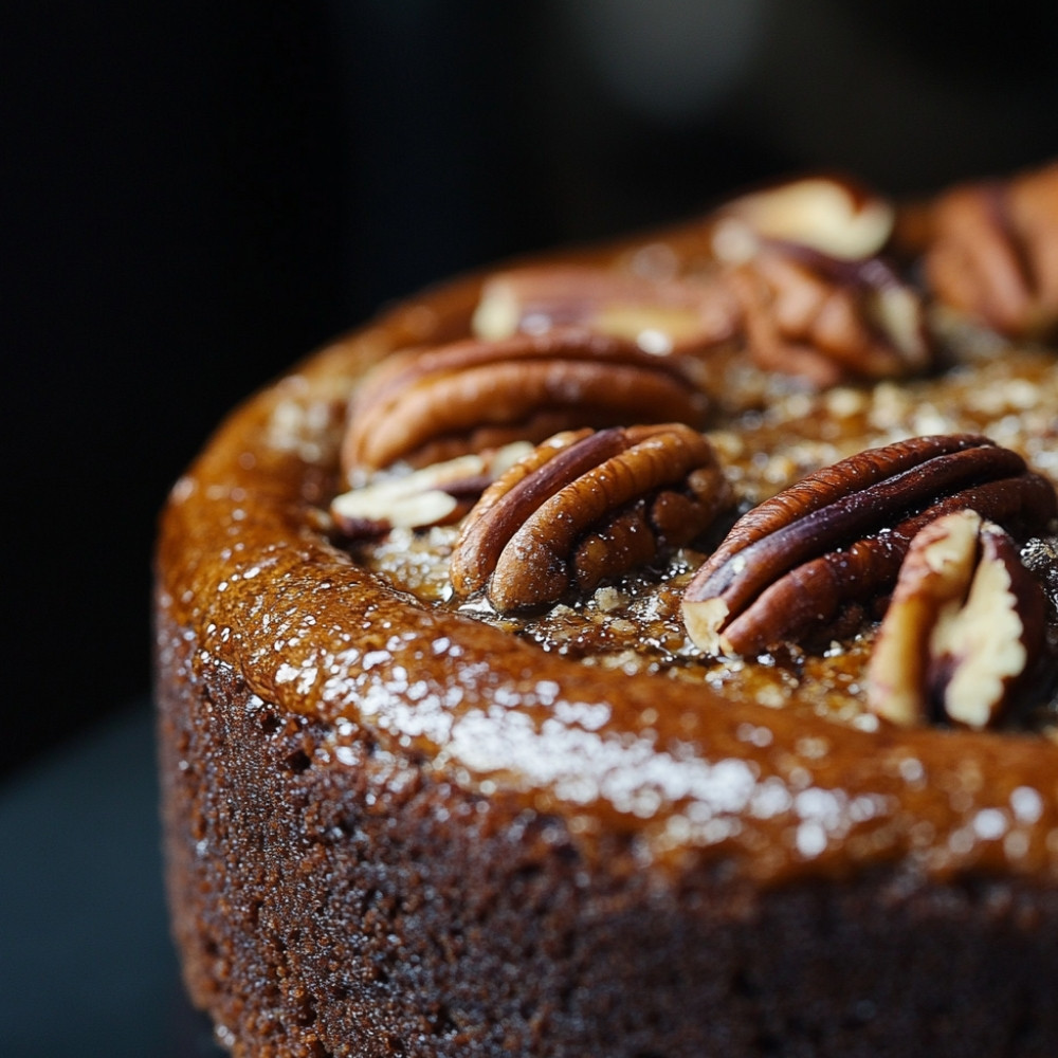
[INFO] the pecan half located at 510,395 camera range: 16.7 centimetres
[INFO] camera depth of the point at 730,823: 12.8 centimetres
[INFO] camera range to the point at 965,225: 20.8 centimetres
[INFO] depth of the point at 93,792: 20.8 centimetres
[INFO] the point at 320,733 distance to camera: 14.2 centimetres
